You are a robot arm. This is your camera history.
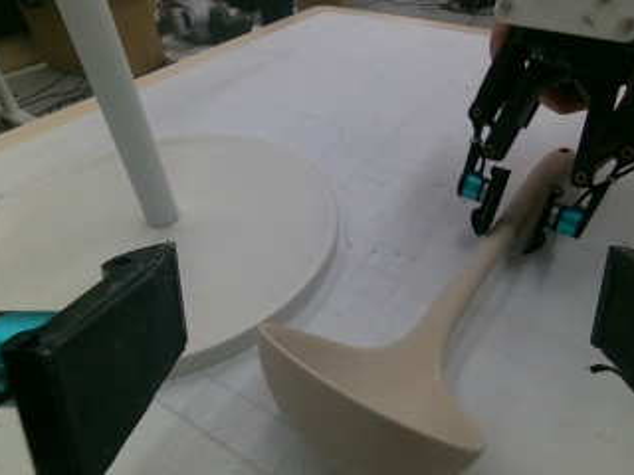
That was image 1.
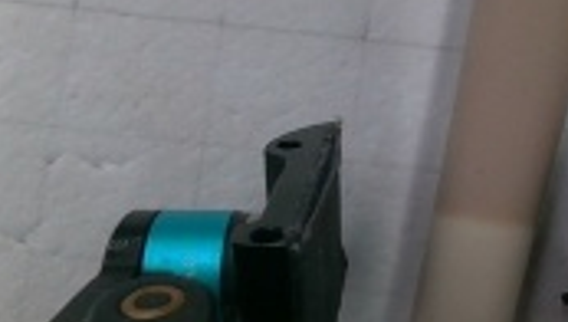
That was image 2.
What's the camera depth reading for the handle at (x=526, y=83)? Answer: It's about 0.092 m away.
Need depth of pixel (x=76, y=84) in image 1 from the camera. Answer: Depth: 2.131 m.
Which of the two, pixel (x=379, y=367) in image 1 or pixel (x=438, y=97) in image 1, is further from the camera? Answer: Pixel (x=438, y=97) in image 1.
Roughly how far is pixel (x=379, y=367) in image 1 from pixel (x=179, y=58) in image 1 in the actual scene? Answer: Estimated: 2.398 m.
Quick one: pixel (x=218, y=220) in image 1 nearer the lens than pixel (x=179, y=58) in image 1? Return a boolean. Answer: true
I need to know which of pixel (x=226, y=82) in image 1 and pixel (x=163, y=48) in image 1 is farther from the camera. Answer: I think pixel (x=163, y=48) in image 1.
